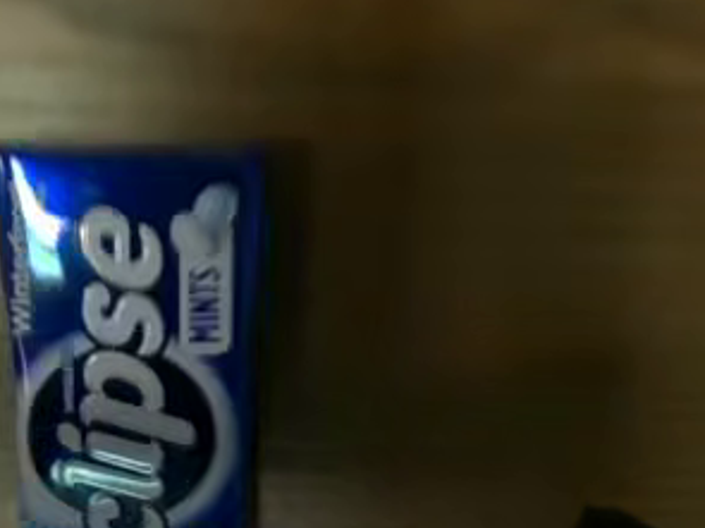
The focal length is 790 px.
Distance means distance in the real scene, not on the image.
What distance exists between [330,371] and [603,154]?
6.1 cm

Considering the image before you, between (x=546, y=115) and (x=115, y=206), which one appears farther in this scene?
(x=546, y=115)

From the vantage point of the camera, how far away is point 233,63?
5.06 inches

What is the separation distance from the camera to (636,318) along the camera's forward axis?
147mm

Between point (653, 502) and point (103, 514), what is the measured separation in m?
0.102

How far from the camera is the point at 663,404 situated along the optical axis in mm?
151

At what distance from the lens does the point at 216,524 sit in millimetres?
117

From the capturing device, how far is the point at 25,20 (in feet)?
0.399

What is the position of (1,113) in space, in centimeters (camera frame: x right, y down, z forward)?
(-5.8, -2.5, 12.3)

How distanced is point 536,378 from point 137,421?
73 mm

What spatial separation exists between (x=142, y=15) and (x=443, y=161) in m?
0.056

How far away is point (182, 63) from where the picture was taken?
0.417 feet

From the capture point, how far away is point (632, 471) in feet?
0.499

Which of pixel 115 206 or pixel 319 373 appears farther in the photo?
pixel 319 373

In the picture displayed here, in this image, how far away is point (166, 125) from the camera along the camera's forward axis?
0.420 ft

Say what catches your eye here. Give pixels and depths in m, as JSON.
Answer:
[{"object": "mint pack", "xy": [137, 428], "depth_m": 0.111}]

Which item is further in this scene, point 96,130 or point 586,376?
point 586,376

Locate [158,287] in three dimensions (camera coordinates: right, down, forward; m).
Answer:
(-0.028, 0.003, 0.109)
